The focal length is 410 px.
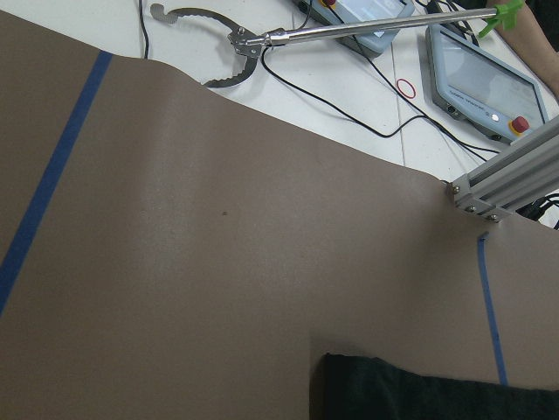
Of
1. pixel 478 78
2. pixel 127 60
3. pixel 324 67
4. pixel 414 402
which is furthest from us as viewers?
pixel 478 78

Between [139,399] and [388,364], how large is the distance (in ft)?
0.594

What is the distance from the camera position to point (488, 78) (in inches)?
31.72

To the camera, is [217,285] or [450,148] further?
[450,148]

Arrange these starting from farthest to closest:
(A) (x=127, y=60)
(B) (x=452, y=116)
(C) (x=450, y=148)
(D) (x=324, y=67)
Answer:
(B) (x=452, y=116), (C) (x=450, y=148), (D) (x=324, y=67), (A) (x=127, y=60)

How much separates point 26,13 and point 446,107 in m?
0.638

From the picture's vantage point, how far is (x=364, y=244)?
36.2 cm

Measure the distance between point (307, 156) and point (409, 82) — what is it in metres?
0.435

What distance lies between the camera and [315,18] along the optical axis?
66.4cm

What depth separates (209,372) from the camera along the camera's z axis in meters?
0.257

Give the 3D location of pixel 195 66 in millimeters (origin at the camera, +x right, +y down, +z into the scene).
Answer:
(-107, -183, 513)

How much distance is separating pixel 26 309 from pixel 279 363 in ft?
0.524

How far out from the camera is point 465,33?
34.61 inches

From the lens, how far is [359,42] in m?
0.667

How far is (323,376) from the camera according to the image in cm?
29.2

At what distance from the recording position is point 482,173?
1.364ft

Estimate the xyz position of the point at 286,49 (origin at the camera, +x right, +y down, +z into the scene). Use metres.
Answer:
(0.009, -0.244, 0.610)

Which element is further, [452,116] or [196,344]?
[452,116]

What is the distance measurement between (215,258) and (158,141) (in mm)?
103

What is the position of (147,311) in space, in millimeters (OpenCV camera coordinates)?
(-84, 62, 257)

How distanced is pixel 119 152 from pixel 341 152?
207 millimetres

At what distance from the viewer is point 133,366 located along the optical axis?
24.0 cm

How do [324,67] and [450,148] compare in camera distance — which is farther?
[450,148]
